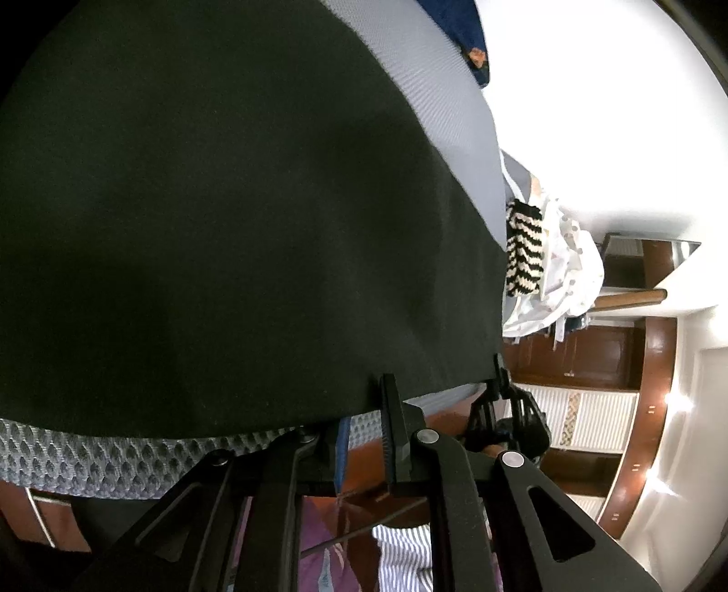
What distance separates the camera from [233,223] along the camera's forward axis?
3.71 inches

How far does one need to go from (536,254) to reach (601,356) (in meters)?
3.633

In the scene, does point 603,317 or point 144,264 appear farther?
point 603,317

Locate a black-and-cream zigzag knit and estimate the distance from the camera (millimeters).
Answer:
(523, 251), 632 millimeters

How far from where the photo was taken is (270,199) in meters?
0.106

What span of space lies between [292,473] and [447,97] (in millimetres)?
393

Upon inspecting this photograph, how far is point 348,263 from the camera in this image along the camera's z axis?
5.34 inches

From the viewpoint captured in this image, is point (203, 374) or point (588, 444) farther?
point (588, 444)

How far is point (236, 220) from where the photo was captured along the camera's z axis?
95 mm

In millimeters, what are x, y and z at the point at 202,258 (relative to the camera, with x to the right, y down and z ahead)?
(-57, -17, 85)

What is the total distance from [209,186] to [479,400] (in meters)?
0.378

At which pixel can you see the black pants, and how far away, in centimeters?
(218, 218), 9.0 centimeters

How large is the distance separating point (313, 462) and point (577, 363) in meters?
4.230

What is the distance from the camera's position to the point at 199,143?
0.258ft

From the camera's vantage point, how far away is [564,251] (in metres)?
0.844

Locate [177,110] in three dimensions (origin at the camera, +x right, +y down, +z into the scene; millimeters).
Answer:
(-72, -75, 68)

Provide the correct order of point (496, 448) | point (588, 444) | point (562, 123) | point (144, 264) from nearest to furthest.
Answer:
1. point (144, 264)
2. point (496, 448)
3. point (562, 123)
4. point (588, 444)

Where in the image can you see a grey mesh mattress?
[446,119]

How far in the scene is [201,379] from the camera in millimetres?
80

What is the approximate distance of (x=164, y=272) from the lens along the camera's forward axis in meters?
0.075
